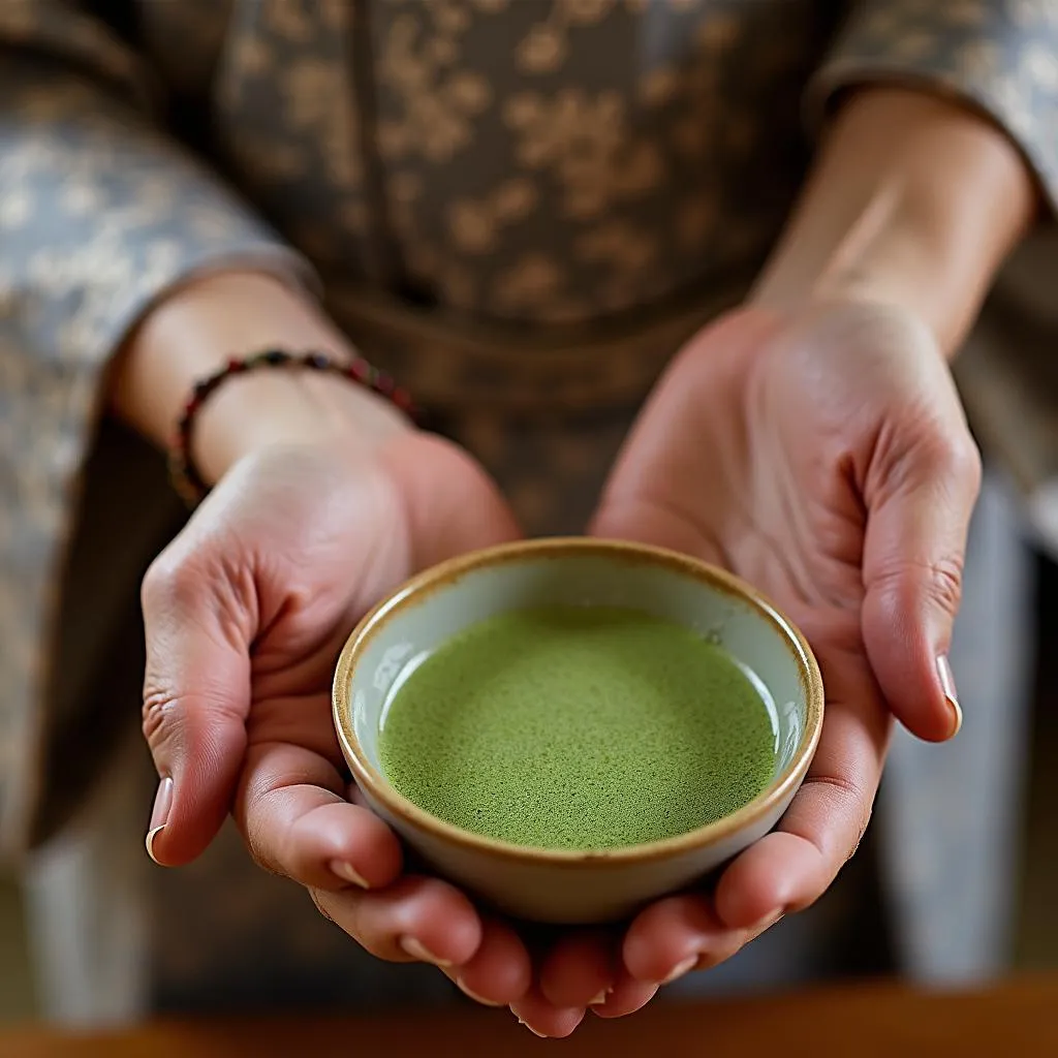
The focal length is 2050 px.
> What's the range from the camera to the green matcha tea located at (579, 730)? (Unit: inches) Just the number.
19.2
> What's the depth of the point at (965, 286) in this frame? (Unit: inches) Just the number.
22.6
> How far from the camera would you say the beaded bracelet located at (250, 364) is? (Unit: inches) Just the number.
22.3
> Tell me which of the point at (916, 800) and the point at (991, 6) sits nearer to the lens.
point at (991, 6)
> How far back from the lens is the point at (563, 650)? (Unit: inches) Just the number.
20.4
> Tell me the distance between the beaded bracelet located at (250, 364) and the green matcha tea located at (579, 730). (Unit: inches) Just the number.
6.0
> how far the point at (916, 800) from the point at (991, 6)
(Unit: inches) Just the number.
10.6
